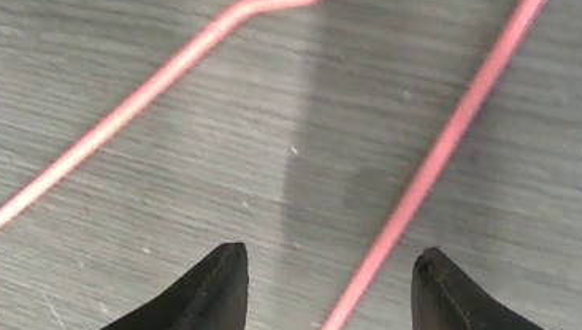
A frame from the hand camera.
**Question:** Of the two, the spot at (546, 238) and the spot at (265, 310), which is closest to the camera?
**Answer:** the spot at (546, 238)

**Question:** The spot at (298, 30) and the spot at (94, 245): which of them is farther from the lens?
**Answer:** the spot at (94, 245)

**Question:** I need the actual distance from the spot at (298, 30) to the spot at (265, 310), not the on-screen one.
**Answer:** 7.7 cm

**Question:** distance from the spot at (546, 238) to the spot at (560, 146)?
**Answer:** 2.3 cm

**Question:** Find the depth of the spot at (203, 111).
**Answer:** 18.4 cm

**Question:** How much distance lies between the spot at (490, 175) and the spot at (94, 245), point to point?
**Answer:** 11.6 cm

